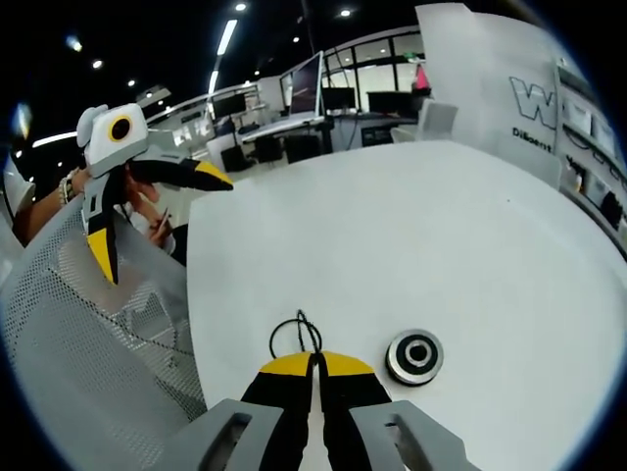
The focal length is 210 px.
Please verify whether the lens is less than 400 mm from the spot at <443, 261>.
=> Yes.
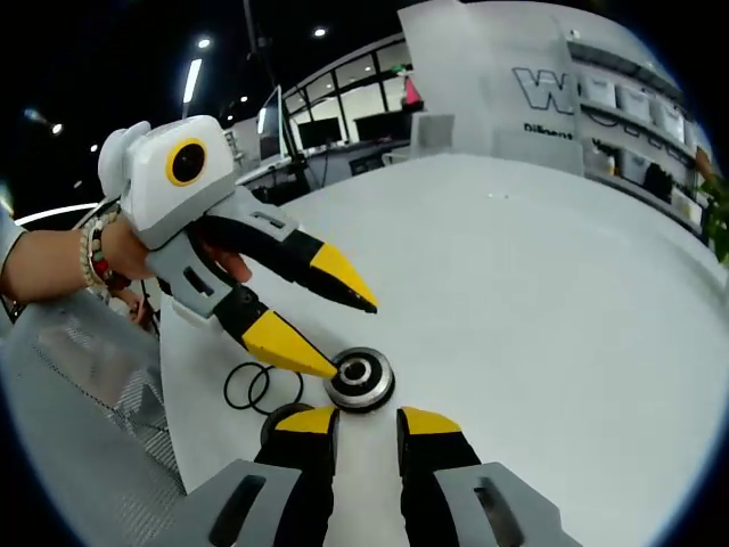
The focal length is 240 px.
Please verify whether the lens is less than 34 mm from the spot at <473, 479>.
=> No.
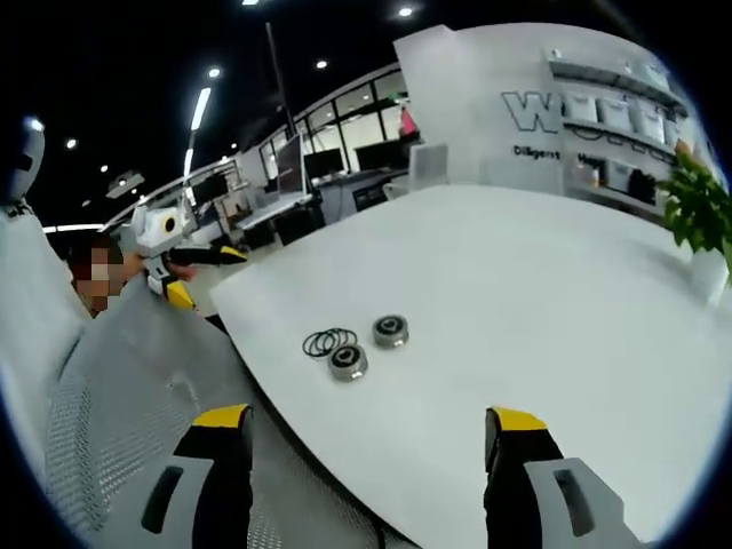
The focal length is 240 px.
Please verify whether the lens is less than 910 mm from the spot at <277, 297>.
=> Yes.
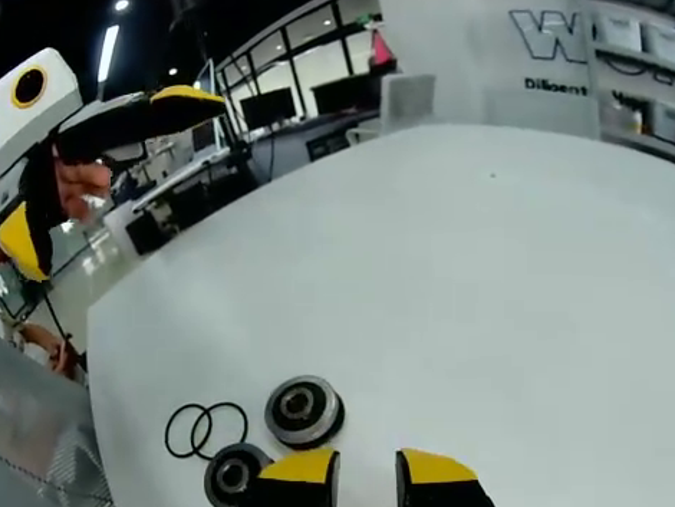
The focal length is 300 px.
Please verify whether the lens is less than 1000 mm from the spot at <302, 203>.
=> Yes.
